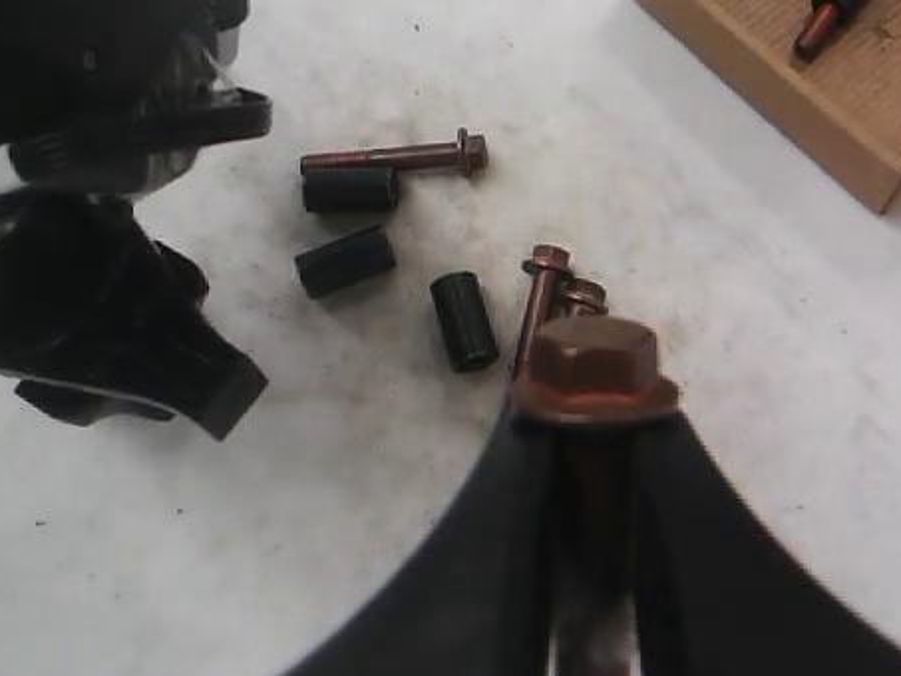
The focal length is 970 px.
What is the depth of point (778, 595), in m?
0.08
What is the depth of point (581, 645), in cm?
11.2
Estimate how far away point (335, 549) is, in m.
0.34
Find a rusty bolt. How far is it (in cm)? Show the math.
Position in the image: (589, 374)
Edges: (524, 371), (659, 371)
Size in pixels = 659 - 524 = 135 px
Physical size ≈ 1.6 cm
Depth = focal length × physical size / size in pixels = 970 × 1.6 / 135 = 11.5 cm
